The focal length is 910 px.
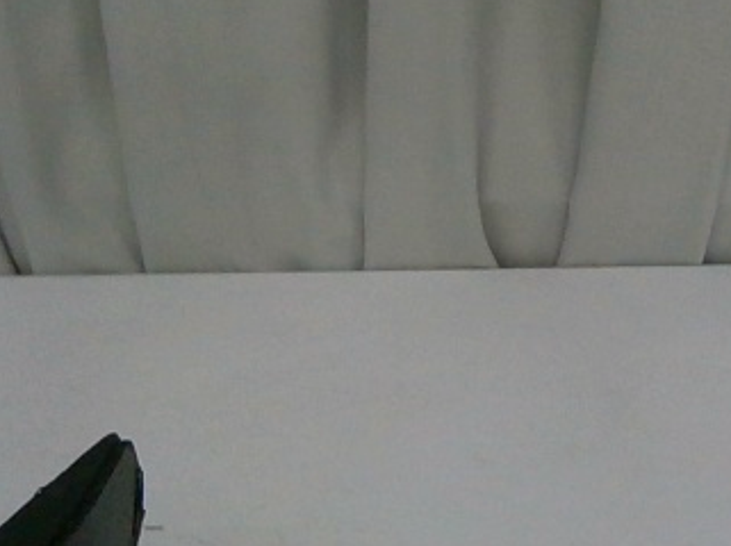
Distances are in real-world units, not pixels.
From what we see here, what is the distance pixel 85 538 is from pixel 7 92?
1.484 ft

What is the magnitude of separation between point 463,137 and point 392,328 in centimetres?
12.0

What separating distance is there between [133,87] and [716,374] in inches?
14.02

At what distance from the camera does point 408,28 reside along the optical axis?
46.9 cm

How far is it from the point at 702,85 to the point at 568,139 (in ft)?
0.266

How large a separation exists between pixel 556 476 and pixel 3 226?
0.363 metres

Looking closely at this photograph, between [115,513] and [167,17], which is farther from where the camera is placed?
[167,17]

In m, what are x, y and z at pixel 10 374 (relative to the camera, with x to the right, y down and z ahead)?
(-0.197, 0.056, 0.512)

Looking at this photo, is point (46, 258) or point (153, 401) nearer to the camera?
point (153, 401)

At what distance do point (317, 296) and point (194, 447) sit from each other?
0.138 metres

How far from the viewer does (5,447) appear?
0.465 meters

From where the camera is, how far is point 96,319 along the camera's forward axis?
551 millimetres

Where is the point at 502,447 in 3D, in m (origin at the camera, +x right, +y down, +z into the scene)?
(0.069, 0.087, 0.458)

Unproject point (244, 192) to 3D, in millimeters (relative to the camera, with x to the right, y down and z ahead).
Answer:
(-71, -48, 540)

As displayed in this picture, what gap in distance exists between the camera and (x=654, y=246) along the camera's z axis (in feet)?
1.874

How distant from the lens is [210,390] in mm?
498

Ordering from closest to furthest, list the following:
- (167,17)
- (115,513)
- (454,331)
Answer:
(115,513) < (167,17) < (454,331)

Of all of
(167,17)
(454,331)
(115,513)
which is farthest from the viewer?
(454,331)

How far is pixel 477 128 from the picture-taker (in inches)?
20.37

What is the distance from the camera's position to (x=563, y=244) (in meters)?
0.573

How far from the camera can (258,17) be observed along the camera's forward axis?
46.8 cm

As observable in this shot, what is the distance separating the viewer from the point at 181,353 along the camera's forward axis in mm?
524

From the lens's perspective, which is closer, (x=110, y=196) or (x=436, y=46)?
(x=436, y=46)
